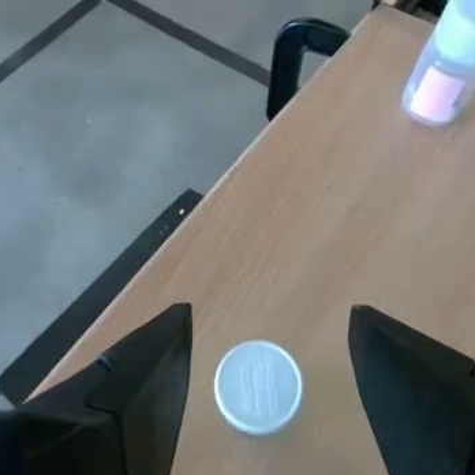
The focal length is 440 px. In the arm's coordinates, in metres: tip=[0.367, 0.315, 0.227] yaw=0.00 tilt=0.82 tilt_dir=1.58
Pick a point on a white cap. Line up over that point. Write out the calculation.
White cap: at (258, 388)
Where the gripper would land: (273, 355)
Error right in the image ~ -0.004 m
Error up in the image ~ -0.009 m
Image right, in the arm's axes = (cos(yaw), sin(yaw)) = (cos(0.00), sin(0.00)) = (1.000, 0.000)
Image up, in the arm's axes = (-sin(yaw), cos(yaw)) = (0.000, 1.000)
Move = error right * image right + error up * image up = -0.004 * (1.000, 0.000) + (-0.009) * (0.000, 1.000) = (-0.004, -0.009) m
Target = tip + move = (0.367, 0.315) + (-0.004, -0.009) = (0.363, 0.306) m
Length of the move = sqrt((-0.004)**2 + (-0.009)**2) = 0.010 m
Already lined up (within 0.02 m)? 0.010 < 0.02, so yes
